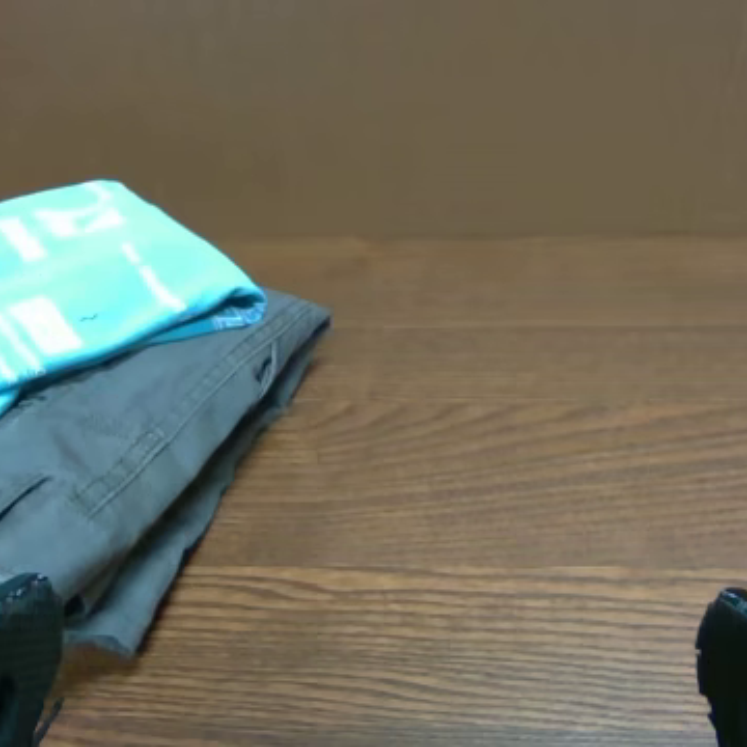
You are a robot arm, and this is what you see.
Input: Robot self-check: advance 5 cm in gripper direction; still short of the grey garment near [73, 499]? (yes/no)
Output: Yes
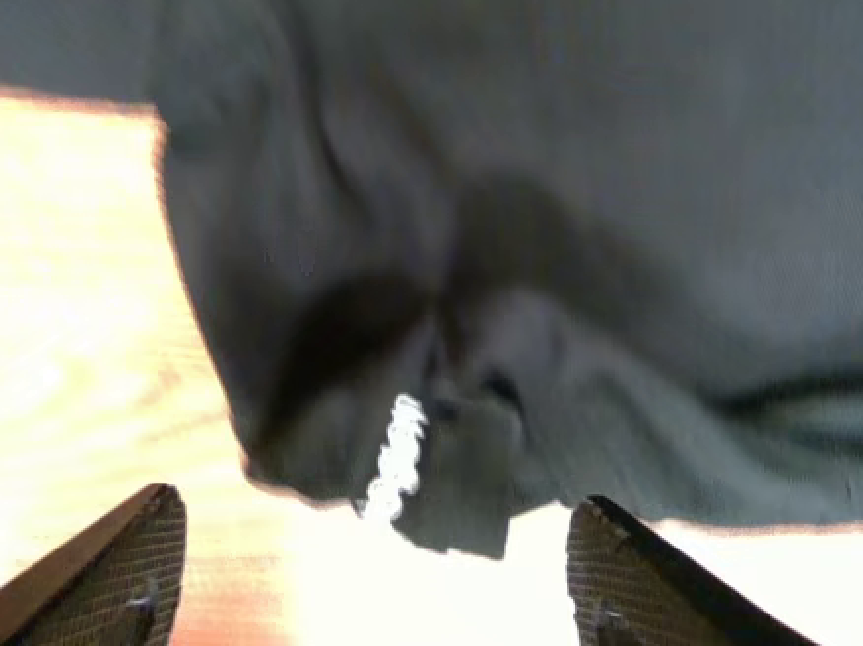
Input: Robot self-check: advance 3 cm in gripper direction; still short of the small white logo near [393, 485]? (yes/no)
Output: Yes
